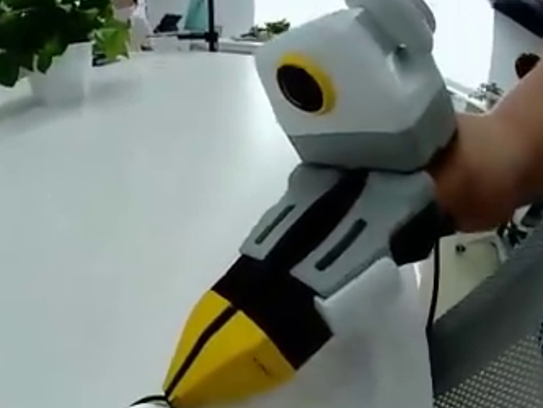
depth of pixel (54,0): 48 cm
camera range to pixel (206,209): 29 cm
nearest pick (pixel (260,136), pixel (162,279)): pixel (162,279)
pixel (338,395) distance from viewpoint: 16 cm
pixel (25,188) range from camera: 28 cm
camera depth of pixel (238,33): 490 cm
